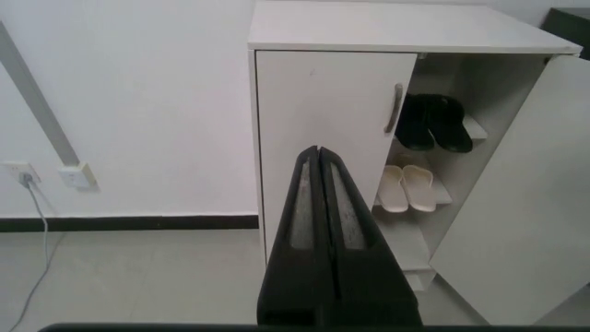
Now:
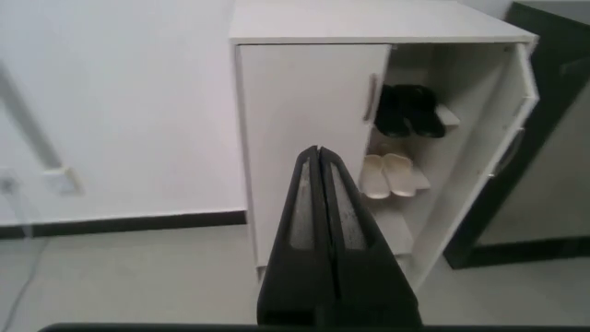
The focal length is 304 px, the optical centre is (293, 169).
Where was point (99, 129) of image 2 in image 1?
[116, 128]
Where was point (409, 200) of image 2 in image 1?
[429, 215]
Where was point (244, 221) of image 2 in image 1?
[257, 226]
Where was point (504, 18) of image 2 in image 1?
[542, 26]
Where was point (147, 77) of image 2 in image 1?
[165, 79]
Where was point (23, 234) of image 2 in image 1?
[40, 228]
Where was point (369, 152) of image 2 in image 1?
[388, 163]
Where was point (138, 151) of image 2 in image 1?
[154, 152]
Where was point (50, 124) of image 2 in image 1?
[70, 121]
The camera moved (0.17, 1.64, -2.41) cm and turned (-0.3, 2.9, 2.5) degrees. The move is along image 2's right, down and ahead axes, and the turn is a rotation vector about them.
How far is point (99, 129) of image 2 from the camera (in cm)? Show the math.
Match in image 1: (116, 128)
Lens distortion: small
Corrected for the turn = (116, 128) rotated by (0.3, -2.9, -2.5) degrees = (93, 133)
Disparity in x = 93 - 99 = -6 px, too small to triangulate
Estimated depth ≈ 86.1 cm
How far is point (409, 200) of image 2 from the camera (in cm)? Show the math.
Match in image 1: (429, 215)
Lens distortion: small
Corrected for the turn = (429, 215) rotated by (0.3, -2.9, -2.5) degrees = (413, 207)
Disparity in y = 207 - 200 = 7 px, too small to triangulate
Estimated depth ≈ 100.0 cm
